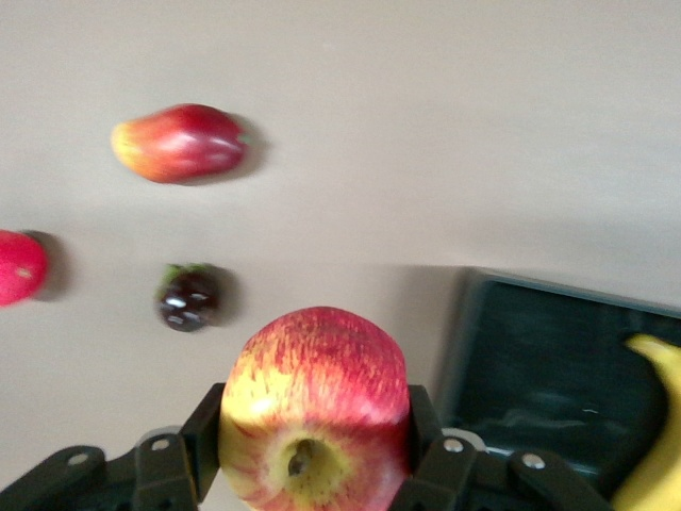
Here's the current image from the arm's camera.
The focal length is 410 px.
(1) Pushing the banana from its right side in the image, would it travel toward the edge or the middle of the photo?
1. the edge
2. the middle
Solution: 2
(2) Would lifting the banana straight up in the picture leave it on the left side of the image?
1. yes
2. no
Solution: 2
(3) Starting your eye at the streaked apple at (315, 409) in the image and moving it to the small dark round fruit at (187, 303), does your gaze move right or left?
1. right
2. left
Solution: 2
(4) If a person has spotted the streaked apple, is looking rightward in the picture the right advice for finding the small dark round fruit at (187, 303)?
1. no
2. yes
Solution: 1
(5) If the photo were flipped upside down, which of the small dark round fruit at (187, 303) or the banana would end up nearer the top edge?
1. the banana
2. the small dark round fruit
Solution: 1
(6) A robot must reject the incorrect claim about distance to the camera. Which does it reject: the streaked apple is nearer or the small dark round fruit at (187, 303) is nearer?
1. the small dark round fruit is nearer
2. the streaked apple is nearer
Solution: 1
